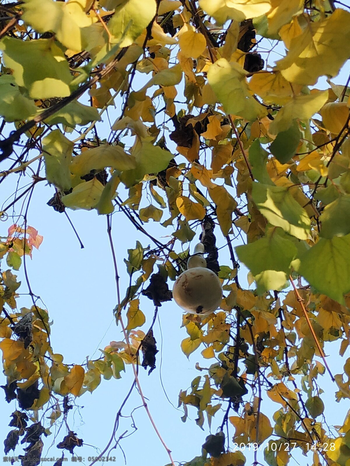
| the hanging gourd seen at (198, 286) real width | 7.2 cm |
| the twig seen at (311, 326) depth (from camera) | 88.3 cm |
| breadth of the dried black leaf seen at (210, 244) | 2.2 cm |
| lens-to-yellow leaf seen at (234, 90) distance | 63.6 cm |
